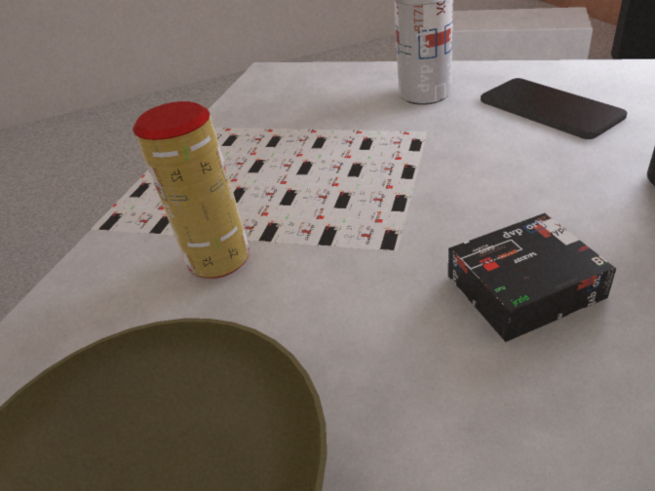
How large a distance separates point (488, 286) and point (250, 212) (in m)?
0.25

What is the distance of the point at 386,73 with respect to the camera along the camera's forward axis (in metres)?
0.73

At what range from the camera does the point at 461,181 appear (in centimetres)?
50.4

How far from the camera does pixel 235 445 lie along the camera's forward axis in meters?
0.31

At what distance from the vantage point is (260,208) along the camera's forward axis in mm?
511

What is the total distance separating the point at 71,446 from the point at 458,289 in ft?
0.89

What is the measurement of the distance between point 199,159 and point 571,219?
1.004ft

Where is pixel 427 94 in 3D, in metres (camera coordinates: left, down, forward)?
(-0.121, -0.181, 0.631)

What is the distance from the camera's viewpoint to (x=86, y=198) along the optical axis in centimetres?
220.6

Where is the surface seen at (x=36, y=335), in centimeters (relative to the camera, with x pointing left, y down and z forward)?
(22.0, 6.8, 41.7)

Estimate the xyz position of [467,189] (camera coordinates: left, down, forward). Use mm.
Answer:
(-132, -53, 493)

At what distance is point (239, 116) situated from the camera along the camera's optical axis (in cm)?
68.1

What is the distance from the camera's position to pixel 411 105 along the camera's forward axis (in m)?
0.65

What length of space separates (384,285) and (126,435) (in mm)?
202

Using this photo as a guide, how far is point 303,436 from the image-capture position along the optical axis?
286 mm

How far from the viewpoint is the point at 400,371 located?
0.34m

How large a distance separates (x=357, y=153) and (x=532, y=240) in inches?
9.59
